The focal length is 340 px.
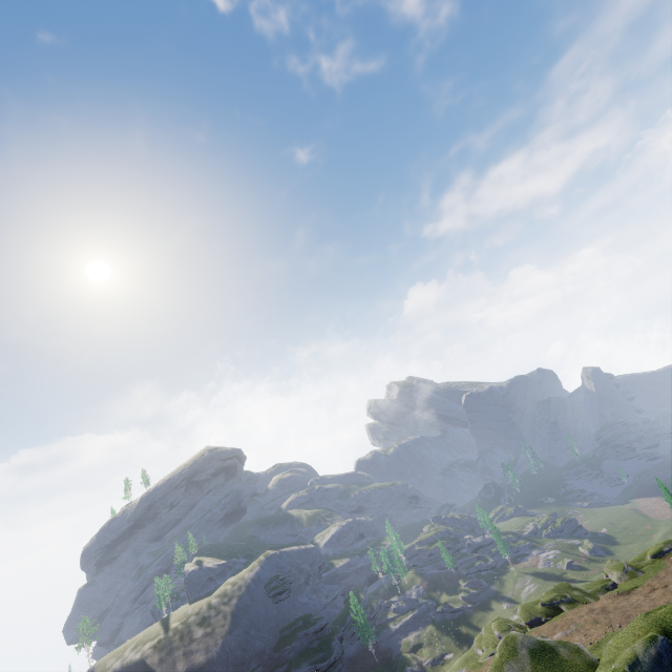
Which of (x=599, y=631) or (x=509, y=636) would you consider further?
(x=599, y=631)

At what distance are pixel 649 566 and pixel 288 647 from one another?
76070 mm

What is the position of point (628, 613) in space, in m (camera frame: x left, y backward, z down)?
(-35.44, -40.72, 33.66)

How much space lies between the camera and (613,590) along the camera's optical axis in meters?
47.6

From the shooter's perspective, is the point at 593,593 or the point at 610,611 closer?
the point at 610,611

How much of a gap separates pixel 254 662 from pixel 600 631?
74391mm

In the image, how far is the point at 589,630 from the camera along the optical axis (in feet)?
131

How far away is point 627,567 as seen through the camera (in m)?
50.4

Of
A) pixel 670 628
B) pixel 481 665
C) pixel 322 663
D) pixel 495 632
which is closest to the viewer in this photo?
pixel 670 628

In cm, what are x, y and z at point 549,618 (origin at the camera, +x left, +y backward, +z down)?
(-2866, -4506, 3795)

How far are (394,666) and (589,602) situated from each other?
57163 millimetres

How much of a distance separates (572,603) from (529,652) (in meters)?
23.9

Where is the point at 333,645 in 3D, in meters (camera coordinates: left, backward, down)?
(0.62, -79.12, 72.82)

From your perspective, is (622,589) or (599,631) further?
(622,589)

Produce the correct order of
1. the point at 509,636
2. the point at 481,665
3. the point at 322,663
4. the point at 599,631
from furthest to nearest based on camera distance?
the point at 322,663 > the point at 481,665 > the point at 599,631 > the point at 509,636

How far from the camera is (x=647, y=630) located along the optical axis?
25500 millimetres

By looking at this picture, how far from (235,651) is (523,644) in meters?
76.3

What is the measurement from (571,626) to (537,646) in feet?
59.1

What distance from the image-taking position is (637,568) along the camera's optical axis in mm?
50594

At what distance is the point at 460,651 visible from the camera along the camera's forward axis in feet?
254

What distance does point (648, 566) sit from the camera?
1972 inches

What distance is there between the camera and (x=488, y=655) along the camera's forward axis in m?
43.1

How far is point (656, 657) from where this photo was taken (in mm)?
23812
